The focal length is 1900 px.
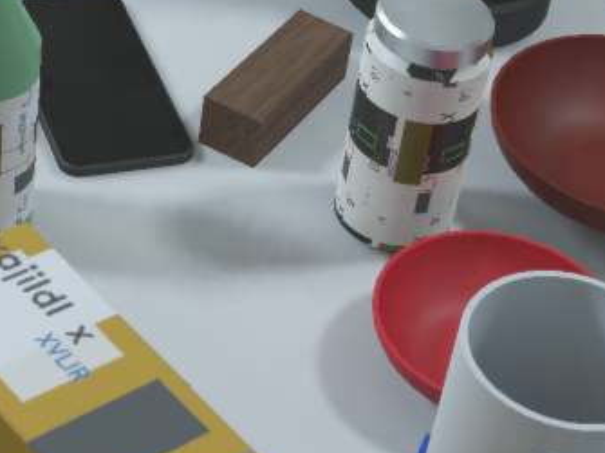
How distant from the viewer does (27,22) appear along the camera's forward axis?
951mm

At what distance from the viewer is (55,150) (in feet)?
3.537

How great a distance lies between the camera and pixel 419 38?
0.968 meters

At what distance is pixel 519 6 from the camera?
1.205m

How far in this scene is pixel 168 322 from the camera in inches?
39.28

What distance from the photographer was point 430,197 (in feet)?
3.382

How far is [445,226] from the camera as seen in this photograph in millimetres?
1059

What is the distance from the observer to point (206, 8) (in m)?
1.212
